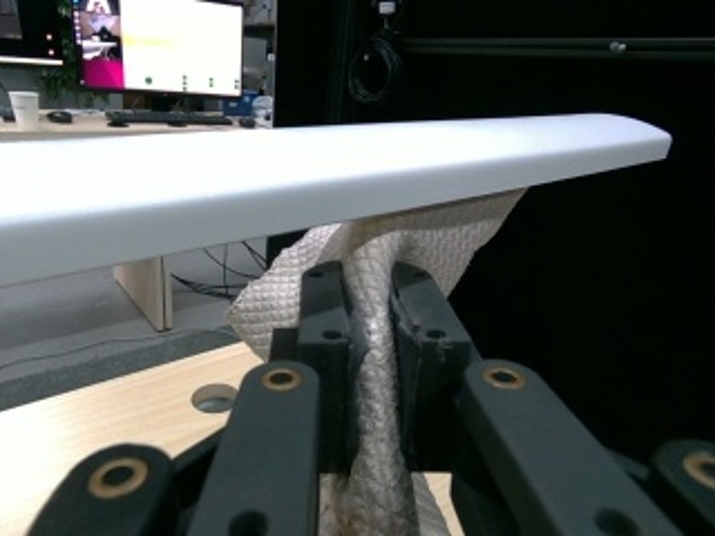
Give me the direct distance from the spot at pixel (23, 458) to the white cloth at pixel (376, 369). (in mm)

438

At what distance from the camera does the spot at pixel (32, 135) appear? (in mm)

1261

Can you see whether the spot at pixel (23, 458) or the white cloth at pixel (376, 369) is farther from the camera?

spot at pixel (23, 458)

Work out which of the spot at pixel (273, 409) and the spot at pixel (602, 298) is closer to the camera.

spot at pixel (273, 409)

